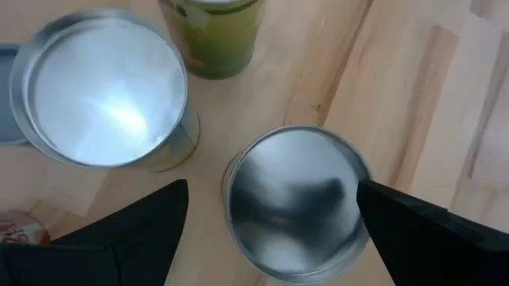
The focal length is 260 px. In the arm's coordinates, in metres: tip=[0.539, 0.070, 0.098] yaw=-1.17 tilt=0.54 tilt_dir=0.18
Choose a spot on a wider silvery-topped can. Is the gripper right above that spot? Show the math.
Wider silvery-topped can: at (104, 88)
Spot straight below the gripper: (275, 188)
Gap right in the picture ~ -0.072 m
Gap up in the picture ~ 0.040 m
Picture right, in the arm's axes = (cos(yaw), sin(yaw)) = (cos(-1.17), sin(-1.17)) = (0.390, -0.921)
Picture up, in the arm's axes = (-sin(yaw), cos(yaw)) = (0.921, 0.390)
Move = gap right * picture right + gap up * picture up = -0.072 * (0.390, -0.921) + 0.040 * (0.921, 0.390) = (0.009, 0.082) m
Target = tip + move = (0.539, 0.070) + (0.009, 0.082) = (0.548, 0.152) m
Distance to move = sqrt(0.009**2 + 0.082**2) = 0.082 m
Lined up (within 0.02 m)? 0.082 >= 0.02, so no
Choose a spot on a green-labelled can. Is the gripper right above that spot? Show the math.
Green-labelled can: at (211, 32)
Spot straight below the gripper: (275, 188)
Gap right in the picture ~ -0.031 m
Gap up in the picture ~ 0.083 m
Picture right, in the arm's axes = (cos(yaw), sin(yaw)) = (cos(-1.17), sin(-1.17)) = (0.390, -0.921)
Picture up, in the arm's axes = (-sin(yaw), cos(yaw)) = (0.921, 0.390)
Move = gap right * picture right + gap up * picture up = -0.031 * (0.390, -0.921) + 0.083 * (0.921, 0.390) = (0.064, 0.061) m
Target = tip + move = (0.539, 0.070) + (0.064, 0.061) = (0.603, 0.131) m
Distance to move = sqrt(0.064**2 + 0.061**2) = 0.088 m
Lined up (within 0.02 m)? 0.088 >= 0.02, so no
